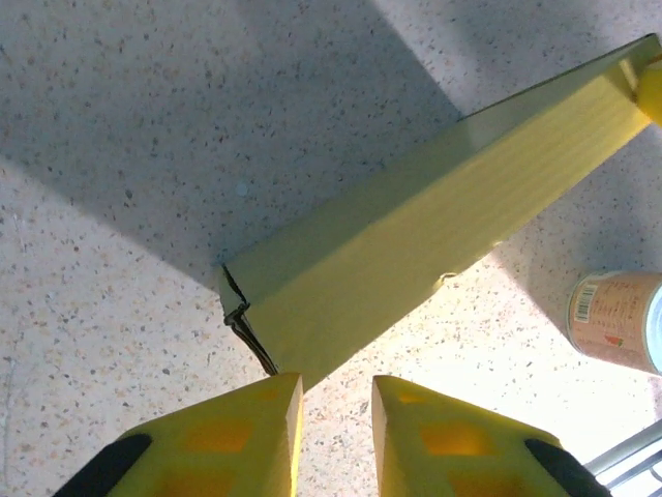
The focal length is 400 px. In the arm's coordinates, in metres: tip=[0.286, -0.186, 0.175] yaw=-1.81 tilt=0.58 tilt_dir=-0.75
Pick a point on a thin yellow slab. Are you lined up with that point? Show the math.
Thin yellow slab: pixel (323, 287)
Where the gripper would land: (306, 363)
Gap right in the image ≈ 0.006 m
Gap up in the image ≈ 0.023 m
Image right, in the arm's axes = (cos(yaw), sin(yaw)) = (cos(-1.81), sin(-1.81)) = (-0.237, -0.972)
Image up, in the arm's axes = (-sin(yaw), cos(yaw)) = (0.972, -0.237)
Move = gap right * image right + gap up * image up = 0.006 * (-0.237, -0.972) + 0.023 * (0.972, -0.237) = (0.021, -0.011) m
New position = tip + move = (0.286, -0.186) + (0.021, -0.011) = (0.307, -0.197) m
Length of the move = sqrt(0.021^2 + (-0.011)^2) = 0.024 m
Lined up (within 0.02 m)? 0.024 >= 0.02, so no
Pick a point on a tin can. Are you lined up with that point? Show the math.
Tin can: pixel (614, 308)
Where the gripper would land: (306, 363)
Gap right in the image ≈ 0.241 m
Gap up in the image ≈ -0.002 m
Image right, in the arm's axes = (cos(yaw), sin(yaw)) = (cos(-1.81), sin(-1.81)) = (-0.237, -0.972)
Image up, in the arm's axes = (-sin(yaw), cos(yaw)) = (0.972, -0.237)
Move = gap right * image right + gap up * image up = 0.241 * (-0.237, -0.972) + (-0.002) * (0.972, -0.237) = (-0.059, -0.234) m
New position = tip + move = (0.286, -0.186) + (-0.059, -0.234) = (0.227, -0.420) m
Length of the move = sqrt((-0.059)^2 + (-0.234)^2) = 0.241 m
Lined up (within 0.02 m)? 0.241 >= 0.02, so no
